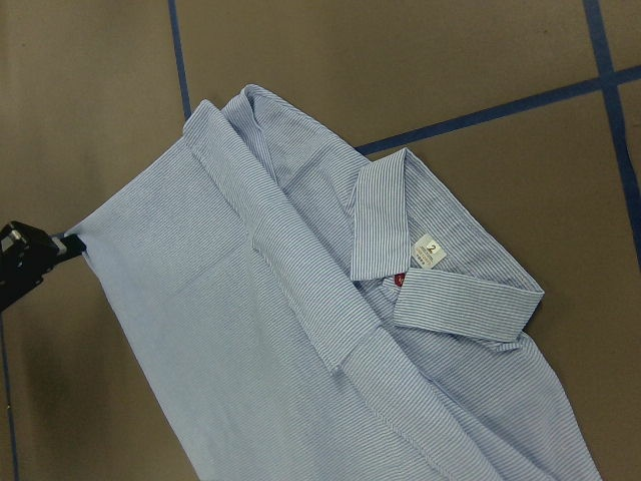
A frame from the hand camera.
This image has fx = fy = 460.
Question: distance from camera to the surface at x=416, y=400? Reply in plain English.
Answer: The depth of the surface at x=416, y=400 is 37.3 cm.

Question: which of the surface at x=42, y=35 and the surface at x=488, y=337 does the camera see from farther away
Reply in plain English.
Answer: Between the surface at x=42, y=35 and the surface at x=488, y=337, the more distant from the lens is the surface at x=42, y=35.

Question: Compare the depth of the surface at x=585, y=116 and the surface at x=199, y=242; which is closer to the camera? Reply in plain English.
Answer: Of the surface at x=585, y=116 and the surface at x=199, y=242, nearest the camera position is the surface at x=585, y=116.

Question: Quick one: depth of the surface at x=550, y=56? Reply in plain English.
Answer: The distance from the camera to the surface at x=550, y=56 is 36.3 cm.

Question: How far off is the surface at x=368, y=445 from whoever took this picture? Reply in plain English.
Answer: The surface at x=368, y=445 appears at a camera distance of 40.3 cm.

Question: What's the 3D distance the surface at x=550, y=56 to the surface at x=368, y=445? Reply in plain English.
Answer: distance from the surface at x=550, y=56 to the surface at x=368, y=445 is roughly 35.4 cm

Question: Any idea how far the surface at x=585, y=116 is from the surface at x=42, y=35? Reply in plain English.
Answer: The real-world distance between the surface at x=585, y=116 and the surface at x=42, y=35 is approximately 67.8 cm.

